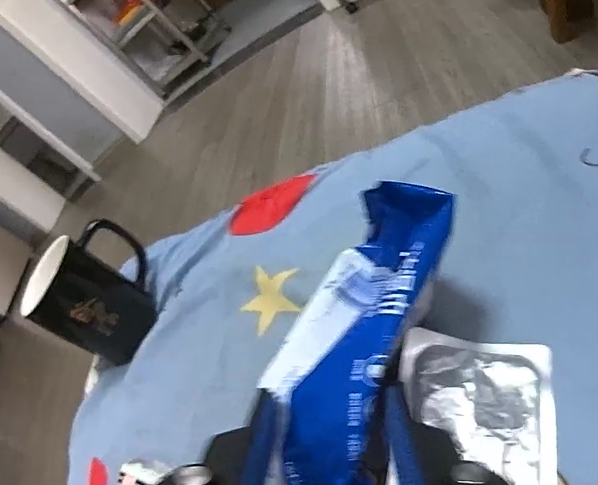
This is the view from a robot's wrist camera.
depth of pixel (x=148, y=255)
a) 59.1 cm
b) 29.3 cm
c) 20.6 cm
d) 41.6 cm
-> d
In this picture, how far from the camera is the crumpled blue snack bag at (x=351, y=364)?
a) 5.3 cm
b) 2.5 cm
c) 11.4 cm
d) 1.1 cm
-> c
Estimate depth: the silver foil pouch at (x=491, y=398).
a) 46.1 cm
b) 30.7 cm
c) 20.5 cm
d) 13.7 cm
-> d
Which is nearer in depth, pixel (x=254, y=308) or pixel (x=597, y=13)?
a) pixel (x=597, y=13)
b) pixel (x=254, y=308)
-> b
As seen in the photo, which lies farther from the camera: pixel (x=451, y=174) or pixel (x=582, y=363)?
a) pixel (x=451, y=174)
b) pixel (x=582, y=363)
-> a
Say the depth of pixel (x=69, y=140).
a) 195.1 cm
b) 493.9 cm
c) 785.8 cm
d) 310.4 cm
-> a
